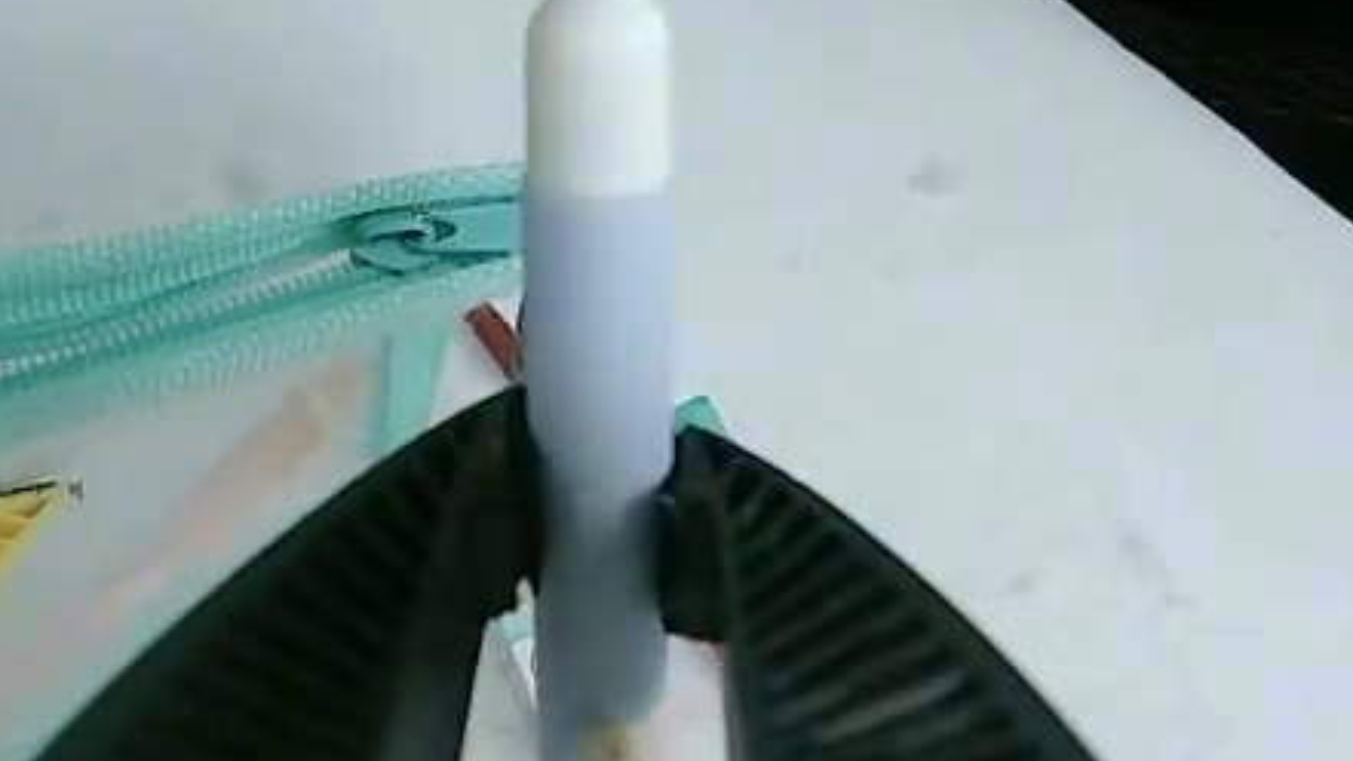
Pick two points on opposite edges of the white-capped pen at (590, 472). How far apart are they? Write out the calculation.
Real size ≈ 1.2 cm
Endpoints: (541, 472), (667, 472)
Size in pixels = 667 - 541 = 126 px
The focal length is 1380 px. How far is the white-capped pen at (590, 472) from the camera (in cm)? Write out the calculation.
Distance from the camera = focal length · real size / size in pixels = 1380 · 1.2 / 126 = 13.1 cm
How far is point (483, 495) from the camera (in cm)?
11.8
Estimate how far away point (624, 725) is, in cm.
13.9
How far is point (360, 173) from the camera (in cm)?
41.2
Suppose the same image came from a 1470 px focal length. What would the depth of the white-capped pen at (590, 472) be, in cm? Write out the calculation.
Distance from the camera = focal length · real size / size in pixels = 1470 · 1.2 / 126 = 14.0 cm
